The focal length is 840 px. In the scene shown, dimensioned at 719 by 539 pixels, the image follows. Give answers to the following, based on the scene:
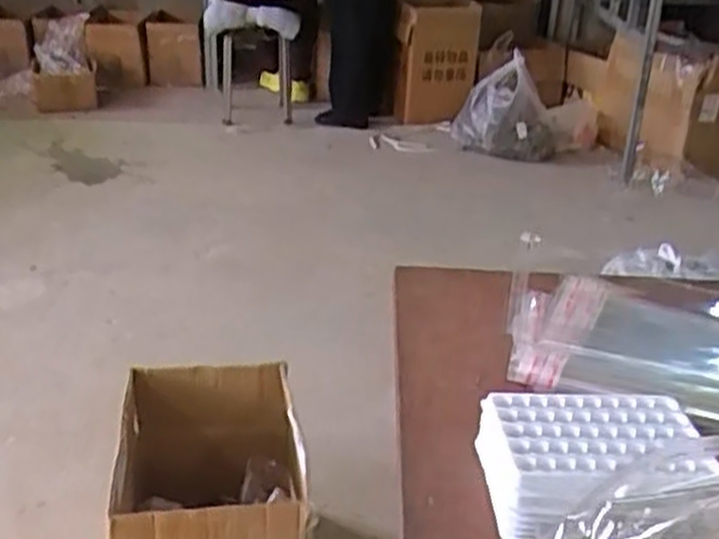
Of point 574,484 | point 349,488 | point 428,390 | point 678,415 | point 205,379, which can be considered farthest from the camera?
point 349,488

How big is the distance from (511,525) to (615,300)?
300mm

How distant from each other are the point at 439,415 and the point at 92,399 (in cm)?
136.1

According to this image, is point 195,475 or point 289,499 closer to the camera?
point 289,499

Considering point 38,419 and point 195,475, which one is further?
point 38,419

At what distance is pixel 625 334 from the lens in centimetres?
72.0

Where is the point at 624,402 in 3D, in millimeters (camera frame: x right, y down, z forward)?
(175, 89, 571)

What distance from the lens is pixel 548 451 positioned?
0.515 meters

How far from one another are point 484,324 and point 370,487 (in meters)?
0.968

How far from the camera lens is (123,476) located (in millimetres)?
1290

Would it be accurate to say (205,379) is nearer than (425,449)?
No

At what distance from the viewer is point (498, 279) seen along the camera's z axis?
0.789m

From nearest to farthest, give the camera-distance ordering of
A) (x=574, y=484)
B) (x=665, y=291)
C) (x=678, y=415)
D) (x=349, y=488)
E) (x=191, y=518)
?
(x=574, y=484) < (x=678, y=415) < (x=665, y=291) < (x=191, y=518) < (x=349, y=488)

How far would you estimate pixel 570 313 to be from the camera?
0.718 metres

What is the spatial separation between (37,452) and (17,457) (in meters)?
0.041

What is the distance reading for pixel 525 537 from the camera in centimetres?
48.7

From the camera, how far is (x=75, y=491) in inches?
61.10

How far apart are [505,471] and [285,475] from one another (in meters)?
0.725

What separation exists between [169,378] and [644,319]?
3.028 feet

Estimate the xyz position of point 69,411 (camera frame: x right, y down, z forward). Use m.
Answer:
(-0.630, 0.310, 1.790)

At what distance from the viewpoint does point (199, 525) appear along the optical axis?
1.089m

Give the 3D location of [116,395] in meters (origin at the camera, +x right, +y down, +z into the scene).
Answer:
(-0.522, 0.271, 1.774)

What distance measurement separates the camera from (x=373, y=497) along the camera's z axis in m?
1.585
